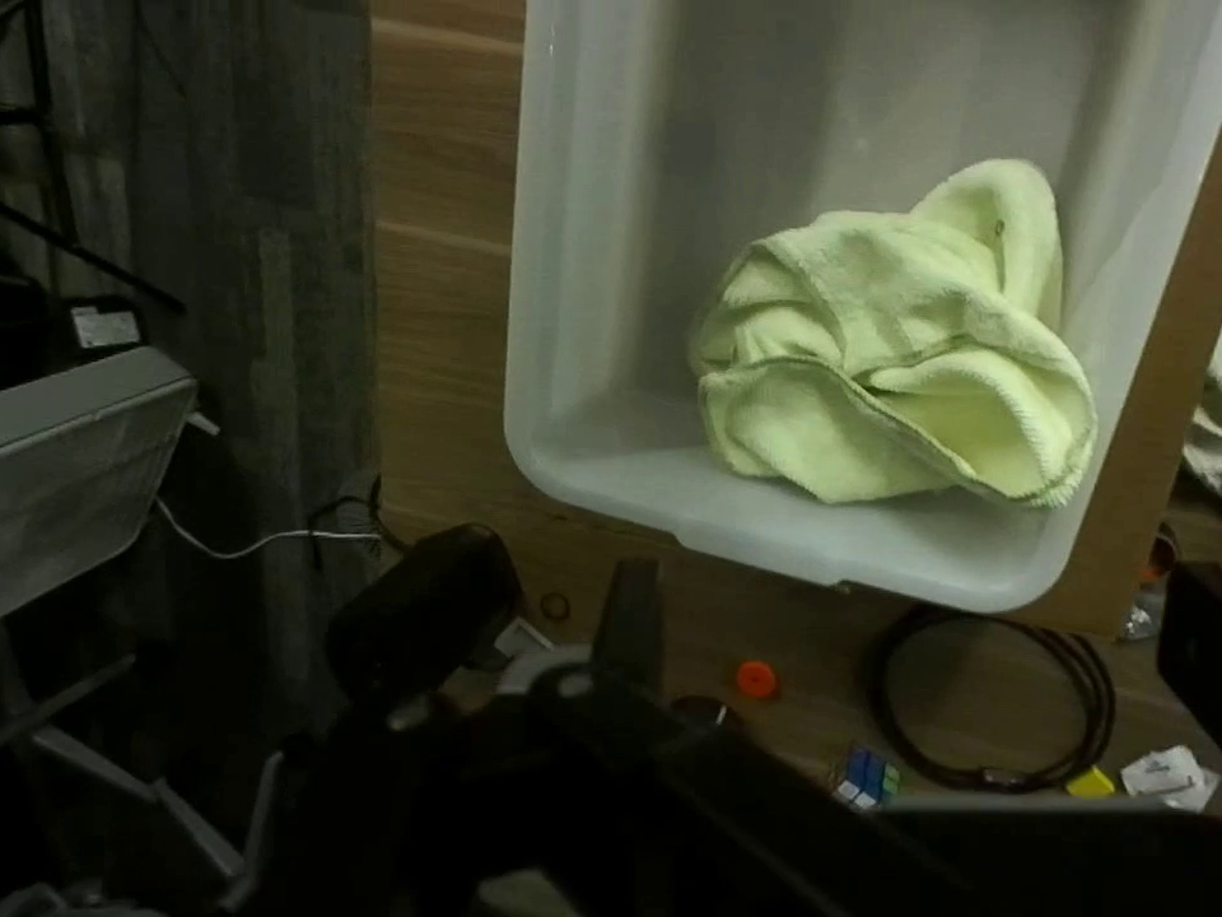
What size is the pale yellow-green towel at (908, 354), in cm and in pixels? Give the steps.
True size ≈ 16.0 cm
Edge pixels: (700, 395), (1050, 327)
Apparent size = √((1050 − 700)² + (395 − 327)²) = 357 px
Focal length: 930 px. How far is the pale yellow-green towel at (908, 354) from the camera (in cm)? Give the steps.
Depth = focal length × true size ÷ apparent size = 930 × 16.0 ÷ 357 = 41.7 cm
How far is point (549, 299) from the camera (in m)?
0.43
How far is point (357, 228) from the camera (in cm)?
165.5
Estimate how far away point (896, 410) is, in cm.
43.4
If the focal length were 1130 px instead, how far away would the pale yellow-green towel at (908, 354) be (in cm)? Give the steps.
Depth = focal length × true size ÷ apparent size = 1130 × 16.0 ÷ 357 = 50.6 cm
